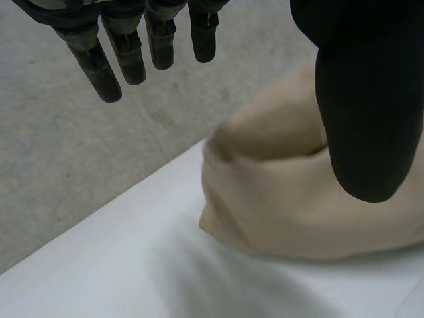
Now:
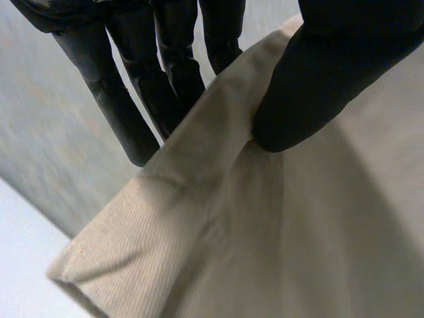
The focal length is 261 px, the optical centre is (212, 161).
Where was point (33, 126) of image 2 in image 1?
out of view
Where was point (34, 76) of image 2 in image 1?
out of view
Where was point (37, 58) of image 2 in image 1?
out of view
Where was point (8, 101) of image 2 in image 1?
out of view
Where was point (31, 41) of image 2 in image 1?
out of view
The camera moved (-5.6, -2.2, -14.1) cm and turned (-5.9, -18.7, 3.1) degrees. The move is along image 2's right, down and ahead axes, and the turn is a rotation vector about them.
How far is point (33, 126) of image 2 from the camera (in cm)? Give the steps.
Same point in image 1: out of view, so can't triangulate
Depth ≈ 67.7 cm
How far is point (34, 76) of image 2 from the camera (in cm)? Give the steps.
Same point in image 1: out of view, so can't triangulate
Depth ≈ 64.9 cm
